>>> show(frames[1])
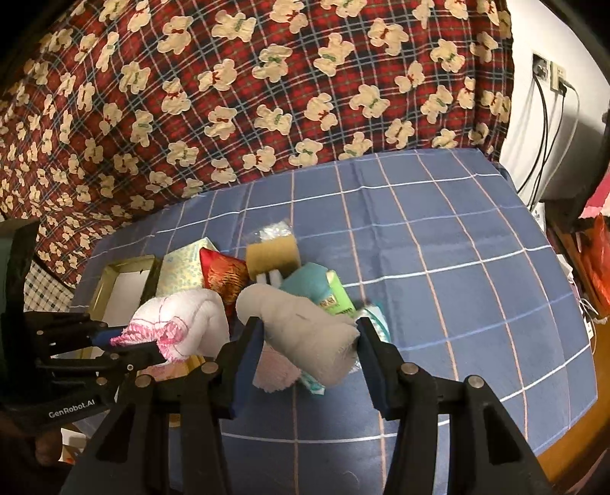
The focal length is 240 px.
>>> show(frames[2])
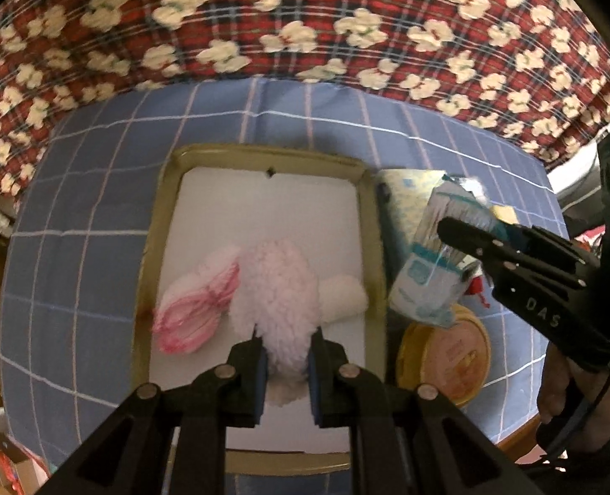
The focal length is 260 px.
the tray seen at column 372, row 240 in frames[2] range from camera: 9 in.
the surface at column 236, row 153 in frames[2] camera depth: 9 in.
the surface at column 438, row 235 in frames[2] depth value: 6 in.
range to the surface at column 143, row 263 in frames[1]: 14 in.
